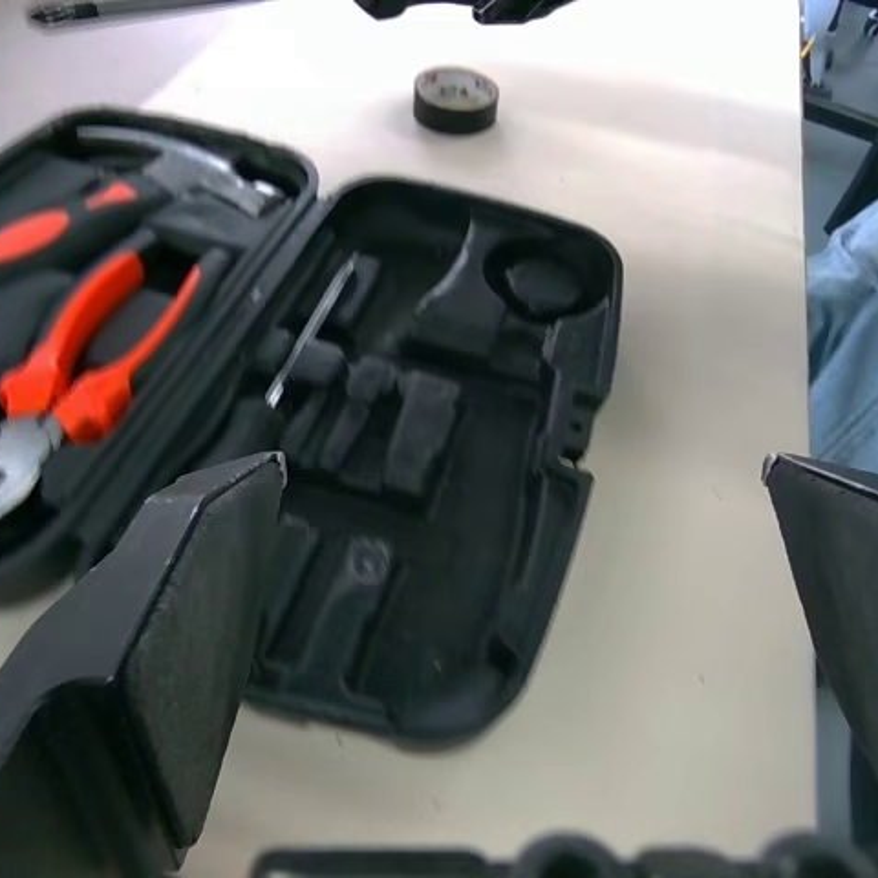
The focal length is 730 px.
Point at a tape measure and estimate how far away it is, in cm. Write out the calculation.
Location: (456, 99)
Edge pixels: (414, 101), (498, 101)
Size in pixels = 498 - 414 = 84 px
Physical size ≈ 5.0 cm
Depth = focal length * physical size / size in pixels = 730 * 5.0 / 84 = 43.5 cm
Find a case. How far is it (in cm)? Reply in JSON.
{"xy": [430, 421], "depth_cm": 26.1}
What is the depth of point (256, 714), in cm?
21.6
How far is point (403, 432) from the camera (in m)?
0.256
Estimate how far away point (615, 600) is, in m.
0.251
